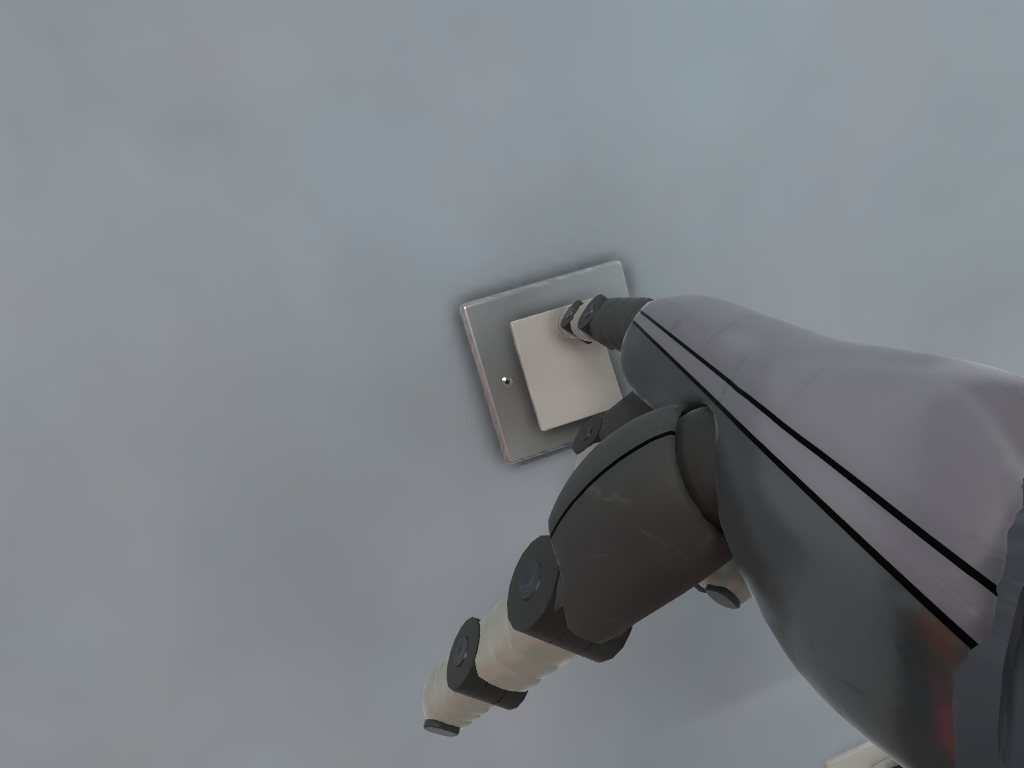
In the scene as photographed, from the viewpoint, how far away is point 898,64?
24.7 centimetres

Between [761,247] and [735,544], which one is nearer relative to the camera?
[735,544]

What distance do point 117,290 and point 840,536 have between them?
26.8cm

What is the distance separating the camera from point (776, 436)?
0.058 meters

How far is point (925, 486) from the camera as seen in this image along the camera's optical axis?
0.043 meters

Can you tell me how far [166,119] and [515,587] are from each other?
0.240 m

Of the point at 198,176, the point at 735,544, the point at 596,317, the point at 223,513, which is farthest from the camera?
the point at 223,513

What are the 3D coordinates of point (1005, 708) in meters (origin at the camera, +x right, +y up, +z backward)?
(0.037, -0.024, -0.033)

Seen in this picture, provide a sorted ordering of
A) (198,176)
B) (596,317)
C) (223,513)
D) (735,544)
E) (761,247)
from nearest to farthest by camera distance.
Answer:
(735,544), (596,317), (198,176), (223,513), (761,247)

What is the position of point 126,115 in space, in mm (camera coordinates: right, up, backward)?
(-166, 116, -192)

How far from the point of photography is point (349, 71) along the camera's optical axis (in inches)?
8.01

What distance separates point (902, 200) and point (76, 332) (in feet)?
1.424

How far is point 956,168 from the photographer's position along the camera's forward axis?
10.30 inches

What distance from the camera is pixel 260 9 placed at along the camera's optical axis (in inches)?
7.66

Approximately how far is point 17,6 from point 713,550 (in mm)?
314

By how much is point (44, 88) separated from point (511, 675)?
285 mm

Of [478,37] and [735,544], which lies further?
[478,37]

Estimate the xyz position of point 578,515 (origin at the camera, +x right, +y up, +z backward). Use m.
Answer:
(0.012, -0.024, -0.082)

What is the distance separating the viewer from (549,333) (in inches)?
8.62

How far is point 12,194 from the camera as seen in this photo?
0.620ft

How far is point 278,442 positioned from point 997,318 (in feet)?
1.415

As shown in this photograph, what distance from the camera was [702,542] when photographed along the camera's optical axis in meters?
0.072

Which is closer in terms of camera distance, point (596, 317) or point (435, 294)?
point (596, 317)
